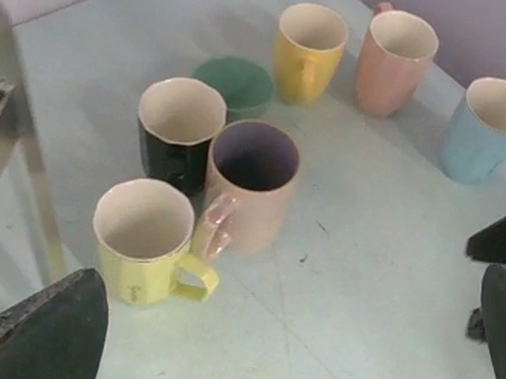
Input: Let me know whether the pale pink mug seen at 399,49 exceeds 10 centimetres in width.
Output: Nope.
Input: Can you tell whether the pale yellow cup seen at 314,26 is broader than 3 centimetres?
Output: Yep.
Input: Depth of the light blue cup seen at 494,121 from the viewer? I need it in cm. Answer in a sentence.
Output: Measured from the camera, the light blue cup seen at 494,121 is 74.4 centimetres away.
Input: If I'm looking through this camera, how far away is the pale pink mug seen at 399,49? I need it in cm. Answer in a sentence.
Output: The distance between the lens and the pale pink mug seen at 399,49 is 78.1 centimetres.
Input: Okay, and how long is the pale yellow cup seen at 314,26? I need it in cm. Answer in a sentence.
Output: Physically, the pale yellow cup seen at 314,26 is about 11.5 centimetres in length.
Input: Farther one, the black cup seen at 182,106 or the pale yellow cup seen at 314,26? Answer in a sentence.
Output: Of the two, the black cup seen at 182,106 and the pale yellow cup seen at 314,26, the farther is the pale yellow cup.
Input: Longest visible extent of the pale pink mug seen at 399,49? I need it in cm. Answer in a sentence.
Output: The real-world length of the pale pink mug seen at 399,49 comes to approximately 12.5 centimetres.
